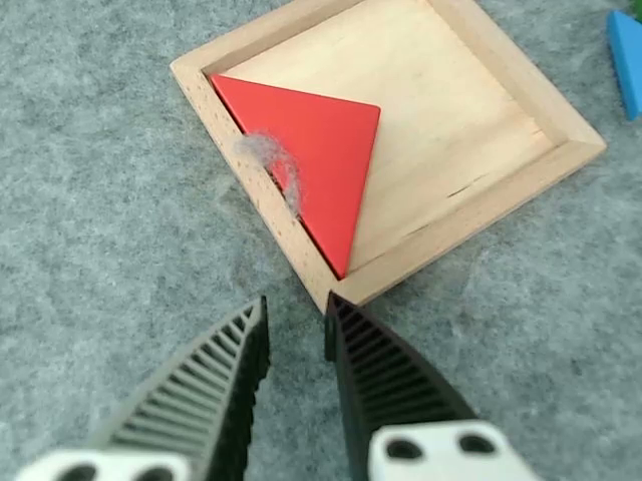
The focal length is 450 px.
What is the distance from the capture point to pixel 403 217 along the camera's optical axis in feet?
0.542

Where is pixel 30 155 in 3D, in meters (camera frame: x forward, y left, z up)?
(0.180, 0.115, 0.034)

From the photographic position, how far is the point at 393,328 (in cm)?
15.6

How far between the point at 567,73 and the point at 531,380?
4.89 inches

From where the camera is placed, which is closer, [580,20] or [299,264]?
[299,264]

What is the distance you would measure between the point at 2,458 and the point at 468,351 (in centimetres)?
15.7

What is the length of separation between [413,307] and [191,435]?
9.5cm

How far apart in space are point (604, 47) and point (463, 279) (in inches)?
4.71

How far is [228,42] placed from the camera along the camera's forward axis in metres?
0.184

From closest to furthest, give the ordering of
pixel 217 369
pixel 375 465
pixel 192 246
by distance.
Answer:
pixel 375 465
pixel 217 369
pixel 192 246

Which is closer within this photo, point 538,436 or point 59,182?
point 538,436

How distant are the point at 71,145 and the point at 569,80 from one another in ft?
0.664

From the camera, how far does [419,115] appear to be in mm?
179

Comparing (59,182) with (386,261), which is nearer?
(386,261)

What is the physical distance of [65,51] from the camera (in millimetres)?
196

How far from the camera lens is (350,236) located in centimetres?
15.7

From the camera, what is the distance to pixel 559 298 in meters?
0.157

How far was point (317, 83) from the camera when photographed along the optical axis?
184 millimetres

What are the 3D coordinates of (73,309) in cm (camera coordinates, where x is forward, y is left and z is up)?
(16.1, 8.7, -2.4)

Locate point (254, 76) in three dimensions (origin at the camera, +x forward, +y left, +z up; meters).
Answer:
(0.185, 0.026, 0.067)

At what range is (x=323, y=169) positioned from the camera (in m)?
0.165

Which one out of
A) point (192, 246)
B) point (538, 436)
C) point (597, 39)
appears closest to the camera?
point (538, 436)
